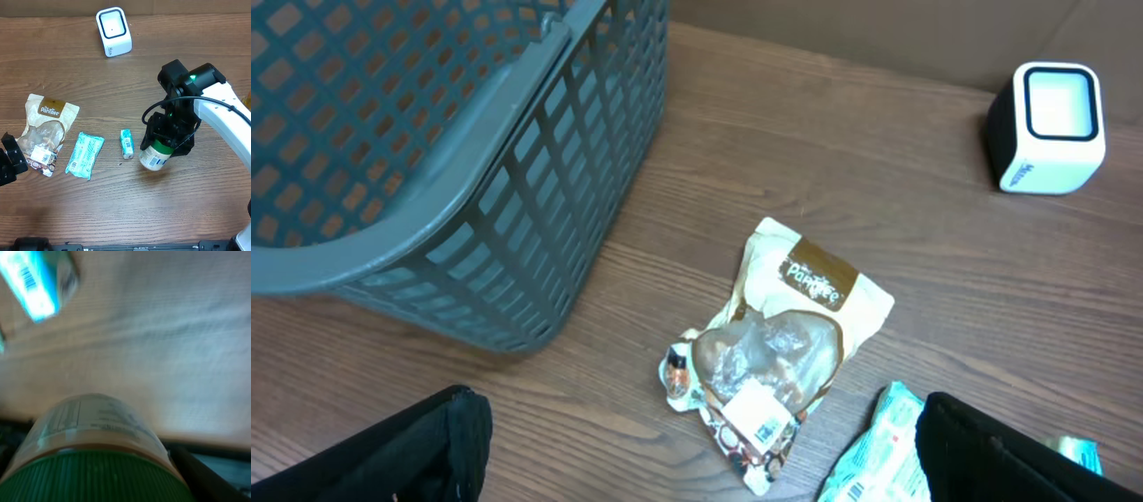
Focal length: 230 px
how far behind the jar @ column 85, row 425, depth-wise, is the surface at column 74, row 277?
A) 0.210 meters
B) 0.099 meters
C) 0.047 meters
B
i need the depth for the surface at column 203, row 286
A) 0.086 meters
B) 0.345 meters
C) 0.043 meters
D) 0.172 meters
D
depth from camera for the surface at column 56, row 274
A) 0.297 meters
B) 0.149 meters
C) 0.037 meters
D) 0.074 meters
B
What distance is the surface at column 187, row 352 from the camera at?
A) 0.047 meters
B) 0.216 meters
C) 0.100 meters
B
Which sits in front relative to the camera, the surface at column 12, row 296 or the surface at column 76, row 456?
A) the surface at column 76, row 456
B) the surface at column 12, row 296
A
